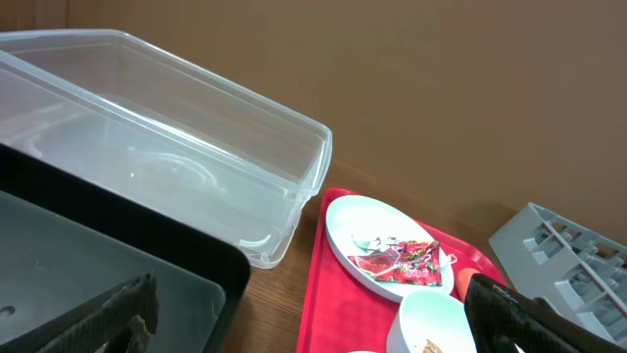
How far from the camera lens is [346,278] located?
1.166 feet

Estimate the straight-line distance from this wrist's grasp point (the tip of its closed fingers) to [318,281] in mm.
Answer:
253

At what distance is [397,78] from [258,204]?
32.9 cm

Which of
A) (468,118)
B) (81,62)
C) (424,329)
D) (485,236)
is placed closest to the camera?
(424,329)

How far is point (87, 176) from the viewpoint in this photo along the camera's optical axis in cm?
32.0

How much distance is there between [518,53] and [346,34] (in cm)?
27.6

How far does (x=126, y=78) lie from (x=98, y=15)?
0.246m

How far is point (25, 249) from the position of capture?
238mm

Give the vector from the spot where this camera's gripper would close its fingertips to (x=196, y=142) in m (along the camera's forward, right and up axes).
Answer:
(0.167, -0.096, 0.063)

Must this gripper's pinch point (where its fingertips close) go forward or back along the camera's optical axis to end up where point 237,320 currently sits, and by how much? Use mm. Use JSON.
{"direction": "forward", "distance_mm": 170}

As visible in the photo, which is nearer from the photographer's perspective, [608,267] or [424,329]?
[424,329]

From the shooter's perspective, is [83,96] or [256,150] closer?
[83,96]

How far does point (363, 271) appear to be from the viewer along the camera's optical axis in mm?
364

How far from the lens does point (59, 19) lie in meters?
0.569

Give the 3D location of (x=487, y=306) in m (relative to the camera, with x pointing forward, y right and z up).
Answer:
(0.084, 0.046, -0.034)

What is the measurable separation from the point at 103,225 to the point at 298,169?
0.251 meters

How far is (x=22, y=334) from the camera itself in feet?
0.639

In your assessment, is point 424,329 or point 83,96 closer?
point 83,96

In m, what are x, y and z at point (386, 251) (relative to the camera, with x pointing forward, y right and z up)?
(0.388, 0.088, -0.090)

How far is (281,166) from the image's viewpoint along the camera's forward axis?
463mm

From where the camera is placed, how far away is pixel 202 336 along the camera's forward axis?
239 mm

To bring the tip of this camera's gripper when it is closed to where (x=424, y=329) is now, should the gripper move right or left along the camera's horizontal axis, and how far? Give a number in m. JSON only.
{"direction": "right", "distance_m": 0.107}

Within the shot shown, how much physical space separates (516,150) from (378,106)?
10.36 inches

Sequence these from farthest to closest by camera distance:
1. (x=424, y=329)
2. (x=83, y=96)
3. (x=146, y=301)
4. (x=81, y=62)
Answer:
(x=81, y=62) → (x=424, y=329) → (x=83, y=96) → (x=146, y=301)

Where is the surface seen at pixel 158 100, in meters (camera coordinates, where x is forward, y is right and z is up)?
(0.439, -0.216, 0.107)

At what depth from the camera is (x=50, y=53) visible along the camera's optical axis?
33.1cm

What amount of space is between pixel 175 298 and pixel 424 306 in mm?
234
